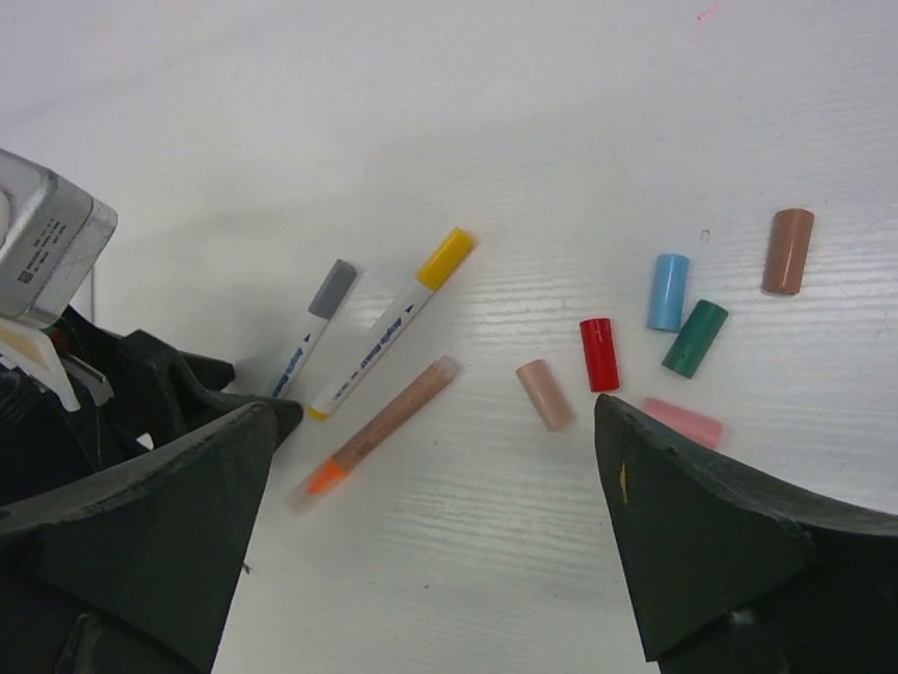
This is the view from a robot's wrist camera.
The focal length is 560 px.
Q1. What's the depth to the yellow-capped pen at pixel (459, 245) in millimetres?
A1. It's about 256mm away.

Q2. Tell me the actual length of the brown pen cap at pixel (790, 235). (Unit: millimetres)
A2. 31mm end to end.

Q3. How far do you reckon the yellow-capped pen at pixel (459, 245) is from the brown pen cap at pixel (790, 235) in millimetres?
A3. Estimated: 133mm.

Q4. How far back from the lens is the brown pen cap at pixel (790, 235) in millimetres?
A4. Close to 201mm.

